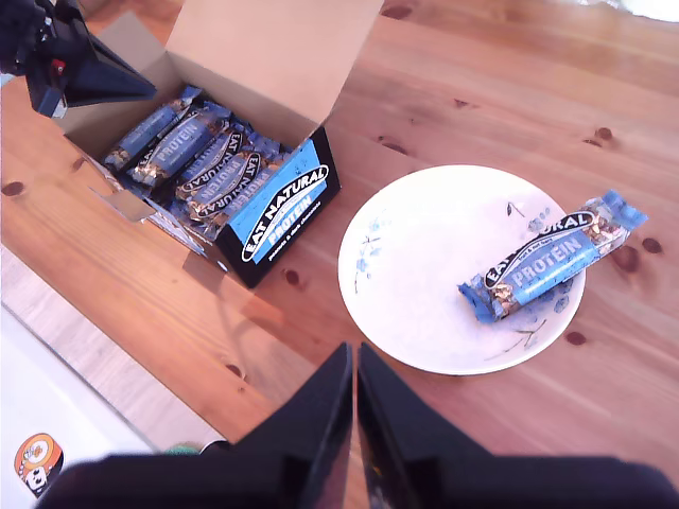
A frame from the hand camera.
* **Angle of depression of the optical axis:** 57 deg
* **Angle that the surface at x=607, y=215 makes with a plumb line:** 81 deg
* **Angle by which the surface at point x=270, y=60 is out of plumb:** 59 deg
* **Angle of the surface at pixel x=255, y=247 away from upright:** 0 deg
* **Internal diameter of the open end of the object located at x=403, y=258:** 0.183 metres
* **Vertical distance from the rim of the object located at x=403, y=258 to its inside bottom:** 0.031 metres
